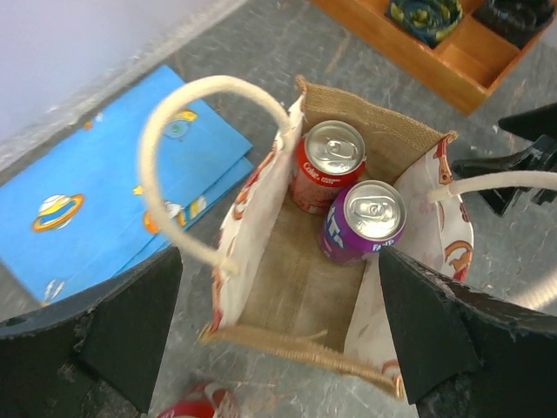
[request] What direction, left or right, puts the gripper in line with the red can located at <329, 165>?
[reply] Right, judging by the image.
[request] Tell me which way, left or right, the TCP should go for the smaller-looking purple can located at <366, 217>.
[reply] Pretty sure it's right.
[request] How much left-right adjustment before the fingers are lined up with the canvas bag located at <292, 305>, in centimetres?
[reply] Probably 1.3 cm right.
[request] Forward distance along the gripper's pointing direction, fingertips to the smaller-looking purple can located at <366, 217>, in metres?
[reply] It's 0.095 m.
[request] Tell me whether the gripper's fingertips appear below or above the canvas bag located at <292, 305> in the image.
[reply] The gripper's fingertips appear above the canvas bag located at <292, 305> in the image.
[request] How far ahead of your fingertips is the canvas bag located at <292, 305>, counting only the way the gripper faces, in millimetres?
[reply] Estimated 74 mm.
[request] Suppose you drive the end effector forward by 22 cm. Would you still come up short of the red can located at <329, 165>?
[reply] No
